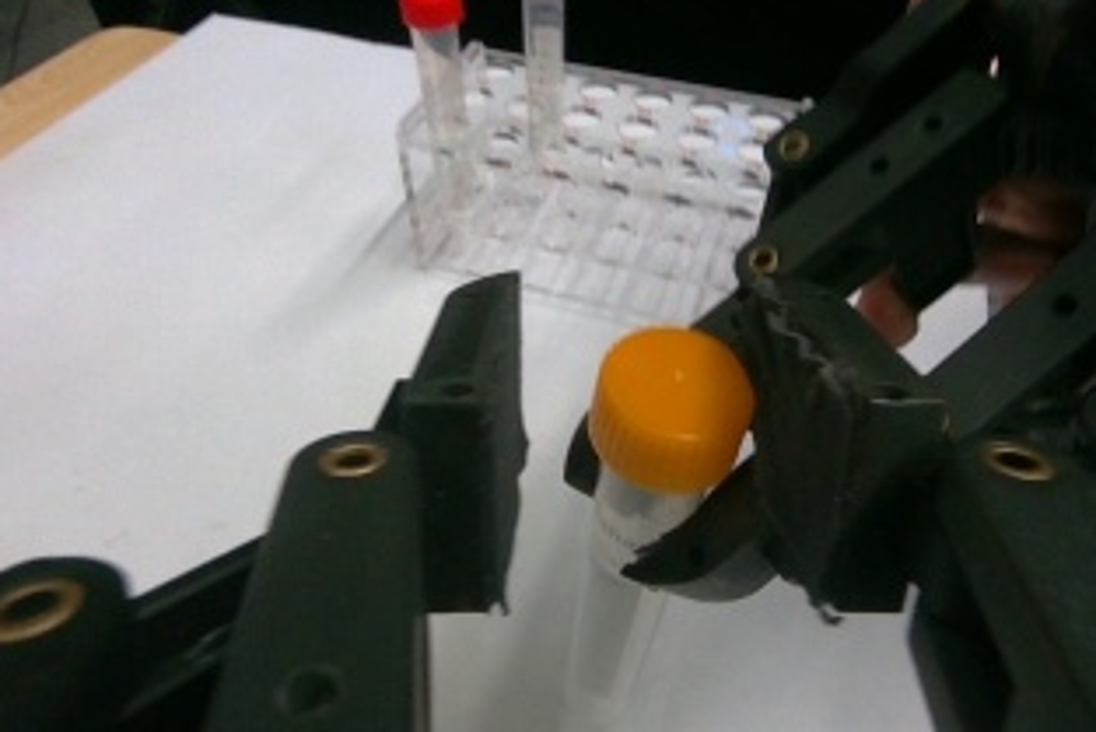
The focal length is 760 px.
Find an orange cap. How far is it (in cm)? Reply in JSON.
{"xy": [674, 397], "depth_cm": 9.8}
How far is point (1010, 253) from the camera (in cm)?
14.8
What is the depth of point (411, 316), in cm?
32.9
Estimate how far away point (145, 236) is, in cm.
36.4
